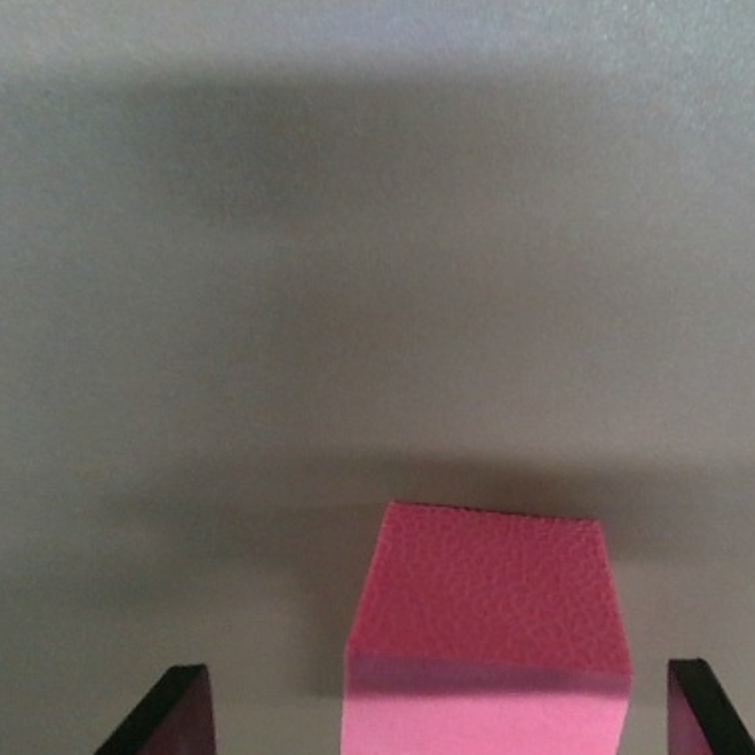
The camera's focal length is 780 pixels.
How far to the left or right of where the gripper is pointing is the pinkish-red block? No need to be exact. 0.01 metres to the right, more or less.
